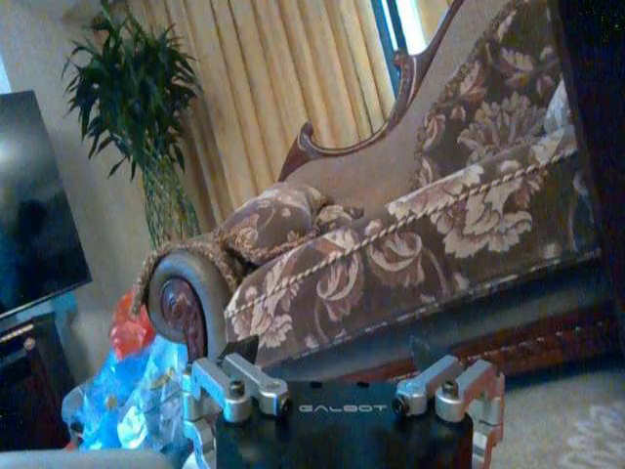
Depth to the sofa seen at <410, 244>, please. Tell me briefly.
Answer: The camera is 77 centimetres from the sofa seen at <410, 244>.
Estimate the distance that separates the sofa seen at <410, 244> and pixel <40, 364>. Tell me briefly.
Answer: The distance is about 216 centimetres.
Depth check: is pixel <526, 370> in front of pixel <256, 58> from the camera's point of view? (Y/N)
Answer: Y
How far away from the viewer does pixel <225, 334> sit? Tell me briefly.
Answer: Somewhere near 103 centimetres.
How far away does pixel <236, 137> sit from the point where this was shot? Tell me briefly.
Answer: Approximately 265 centimetres.
